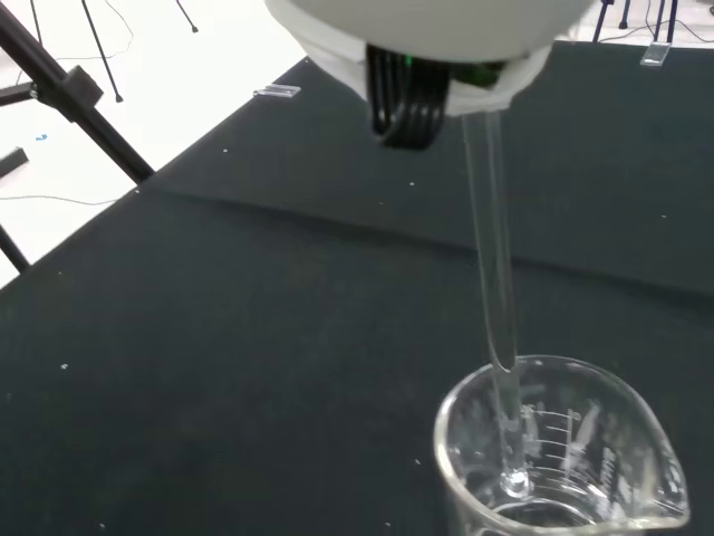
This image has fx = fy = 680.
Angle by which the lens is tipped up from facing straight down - 52 deg
